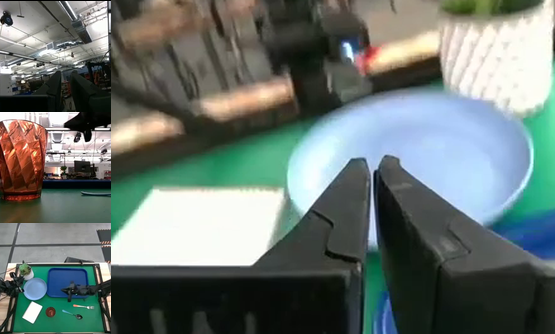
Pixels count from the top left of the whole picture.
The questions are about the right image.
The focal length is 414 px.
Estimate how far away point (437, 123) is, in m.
0.49
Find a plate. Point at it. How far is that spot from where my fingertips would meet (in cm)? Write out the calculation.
Where the fingertips would meet: pixel (379, 180), depth ≈ 10.9 cm
Plate: pixel (418, 158), depth ≈ 45.6 cm
Ahead = object depth - fingertip depth = 45.6 - 10.9 = 34.7 cm
Right of the fingertips ≈ 7.6 cm
Down from the fingertips ≈ 3.6 cm
Straight-line distance = √(ahead² + right² + down²) = √(34.7² + 7.6² + 3.6²) = 35.7 cm
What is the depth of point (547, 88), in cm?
49.1
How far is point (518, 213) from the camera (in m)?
0.37
